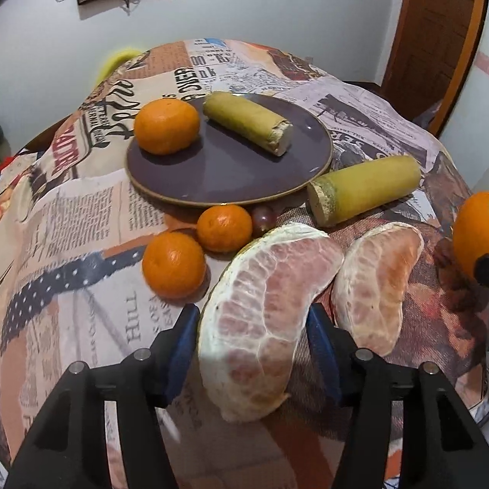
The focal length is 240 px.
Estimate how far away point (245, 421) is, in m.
0.088
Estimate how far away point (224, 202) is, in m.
0.151
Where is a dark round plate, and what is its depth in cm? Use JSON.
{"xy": [221, 167], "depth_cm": 19.4}
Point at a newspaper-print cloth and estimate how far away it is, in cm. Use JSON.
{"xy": [63, 232], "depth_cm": 14.9}
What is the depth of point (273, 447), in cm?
8.3
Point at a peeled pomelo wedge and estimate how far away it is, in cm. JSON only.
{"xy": [254, 317], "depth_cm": 10.6}
